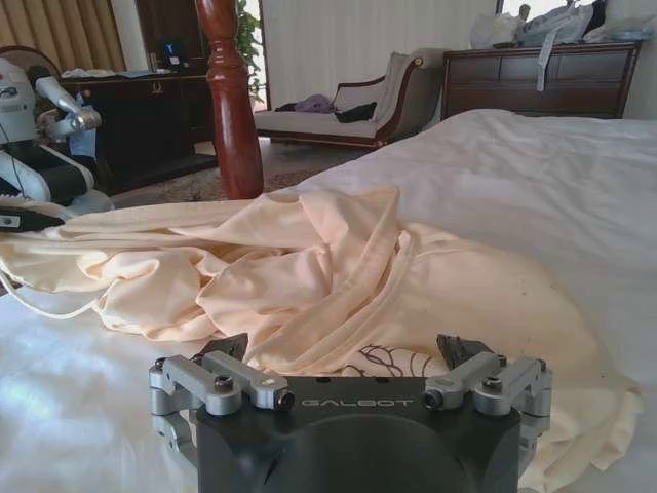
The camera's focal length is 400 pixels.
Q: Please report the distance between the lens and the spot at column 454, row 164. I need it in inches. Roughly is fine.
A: 33 inches
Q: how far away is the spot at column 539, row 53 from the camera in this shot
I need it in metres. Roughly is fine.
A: 2.60 metres
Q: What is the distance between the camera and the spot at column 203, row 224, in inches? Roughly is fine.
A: 15 inches
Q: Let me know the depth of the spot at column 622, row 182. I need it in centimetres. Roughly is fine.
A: 70 centimetres
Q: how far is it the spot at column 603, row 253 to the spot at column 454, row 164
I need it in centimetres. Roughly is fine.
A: 41 centimetres
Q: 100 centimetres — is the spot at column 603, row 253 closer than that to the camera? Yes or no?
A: yes
